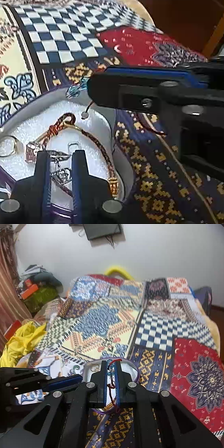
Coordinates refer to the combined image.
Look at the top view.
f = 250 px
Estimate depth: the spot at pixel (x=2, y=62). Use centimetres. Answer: About 20.6 centimetres from the camera.
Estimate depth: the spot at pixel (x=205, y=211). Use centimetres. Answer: About 17.7 centimetres from the camera.
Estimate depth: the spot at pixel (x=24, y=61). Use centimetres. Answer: About 21.7 centimetres from the camera.
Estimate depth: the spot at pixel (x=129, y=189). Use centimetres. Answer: About 15.0 centimetres from the camera.
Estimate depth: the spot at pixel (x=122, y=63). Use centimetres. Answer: About 25.5 centimetres from the camera.
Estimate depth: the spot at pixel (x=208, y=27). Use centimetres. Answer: About 167.1 centimetres from the camera.
